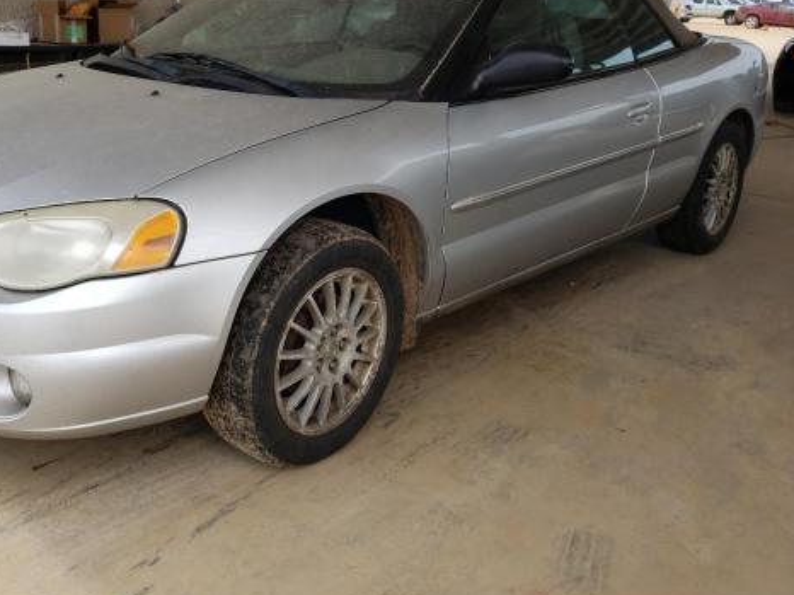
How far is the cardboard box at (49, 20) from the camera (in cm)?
614.5
